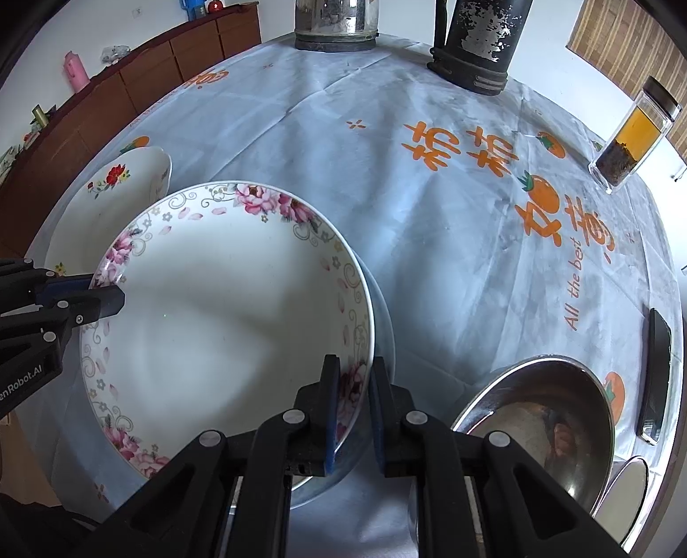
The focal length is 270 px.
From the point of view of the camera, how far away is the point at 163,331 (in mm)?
143

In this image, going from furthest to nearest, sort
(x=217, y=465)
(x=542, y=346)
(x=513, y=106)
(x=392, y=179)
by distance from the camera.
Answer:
(x=513, y=106) → (x=392, y=179) → (x=542, y=346) → (x=217, y=465)

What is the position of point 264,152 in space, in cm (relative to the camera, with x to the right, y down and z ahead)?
(-7.4, -12.1, 23.1)

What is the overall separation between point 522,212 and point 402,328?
167 millimetres

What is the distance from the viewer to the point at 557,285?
180 mm

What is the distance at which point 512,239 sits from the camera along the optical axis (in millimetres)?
196

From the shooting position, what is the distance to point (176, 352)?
0.461 feet

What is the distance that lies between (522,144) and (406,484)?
0.380 metres

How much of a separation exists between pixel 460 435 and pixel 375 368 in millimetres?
44

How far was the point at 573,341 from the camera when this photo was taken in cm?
15.9

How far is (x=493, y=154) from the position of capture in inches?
9.60

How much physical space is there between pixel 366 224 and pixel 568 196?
25.6 cm

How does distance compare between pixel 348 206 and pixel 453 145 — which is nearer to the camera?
pixel 348 206

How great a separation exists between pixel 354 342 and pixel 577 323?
19.7 cm

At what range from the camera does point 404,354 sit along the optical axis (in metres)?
0.157

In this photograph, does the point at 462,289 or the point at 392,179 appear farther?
the point at 392,179

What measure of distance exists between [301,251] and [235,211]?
1.95 inches

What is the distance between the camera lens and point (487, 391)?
92 millimetres

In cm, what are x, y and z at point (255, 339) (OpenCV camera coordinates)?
(-5.1, 3.4, 14.8)

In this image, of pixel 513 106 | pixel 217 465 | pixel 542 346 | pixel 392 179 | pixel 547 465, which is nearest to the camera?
pixel 217 465

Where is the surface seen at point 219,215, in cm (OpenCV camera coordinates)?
(-7.7, -4.0, 15.3)

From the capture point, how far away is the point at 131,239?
0.433 ft

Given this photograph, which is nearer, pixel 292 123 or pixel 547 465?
pixel 547 465
